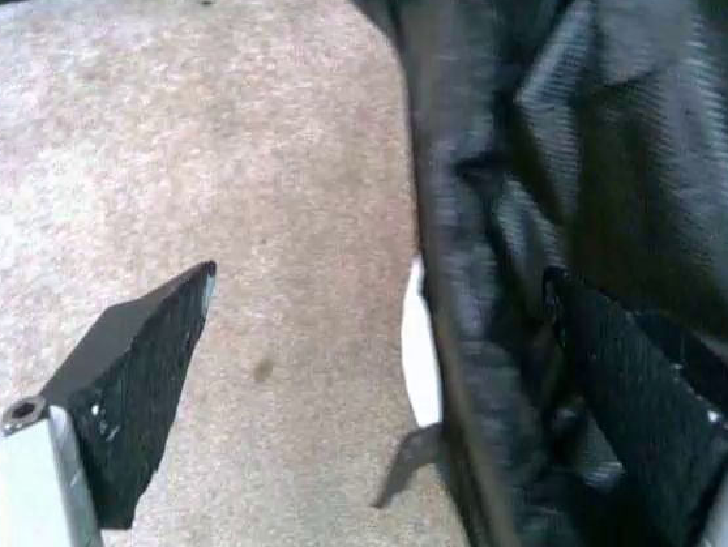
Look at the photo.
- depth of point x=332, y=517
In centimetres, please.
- approx. 33 centimetres
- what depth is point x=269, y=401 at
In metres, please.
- approx. 0.35 metres
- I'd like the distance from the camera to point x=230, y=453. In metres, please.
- approx. 0.34 metres
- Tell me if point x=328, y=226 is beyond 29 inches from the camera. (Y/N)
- N
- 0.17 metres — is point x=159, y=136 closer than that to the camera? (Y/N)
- N
